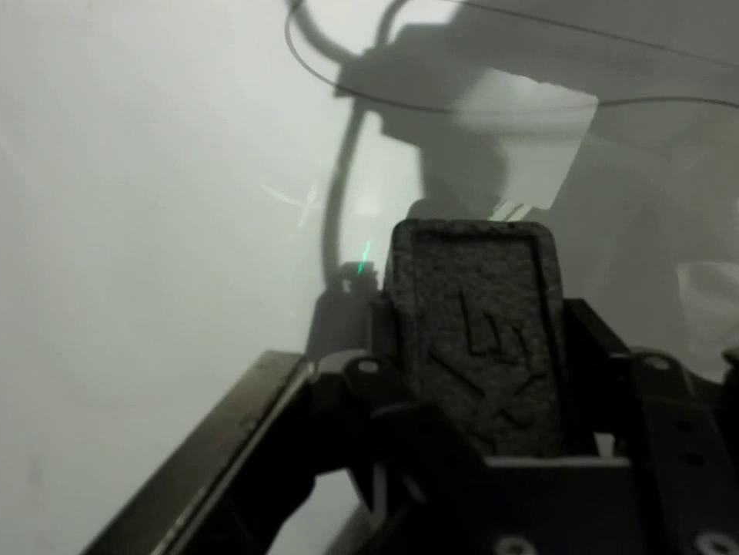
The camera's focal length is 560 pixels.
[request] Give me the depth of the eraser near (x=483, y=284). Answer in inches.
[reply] 6.0 in
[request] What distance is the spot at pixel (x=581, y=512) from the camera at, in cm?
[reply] 8.5 cm
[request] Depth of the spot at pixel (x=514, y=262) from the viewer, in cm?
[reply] 15.6 cm
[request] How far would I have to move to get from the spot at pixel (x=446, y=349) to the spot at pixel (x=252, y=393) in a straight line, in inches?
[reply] 2.0 in
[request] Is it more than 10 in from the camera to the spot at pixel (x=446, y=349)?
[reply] no
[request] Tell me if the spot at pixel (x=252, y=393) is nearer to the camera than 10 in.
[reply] yes
